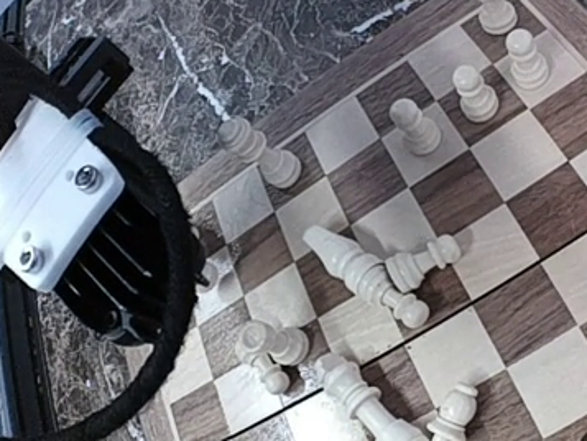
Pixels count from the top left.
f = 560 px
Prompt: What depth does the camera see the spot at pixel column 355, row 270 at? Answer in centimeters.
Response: 21.7 cm

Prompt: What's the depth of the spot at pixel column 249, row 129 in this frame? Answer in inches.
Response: 9.4 in

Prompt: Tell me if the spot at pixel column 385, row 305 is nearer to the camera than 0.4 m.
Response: Yes

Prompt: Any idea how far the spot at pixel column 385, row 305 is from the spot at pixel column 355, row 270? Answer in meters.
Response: 0.018 m

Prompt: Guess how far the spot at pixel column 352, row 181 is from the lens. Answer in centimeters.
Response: 25.2 cm

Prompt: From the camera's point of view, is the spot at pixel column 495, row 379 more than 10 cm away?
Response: Yes

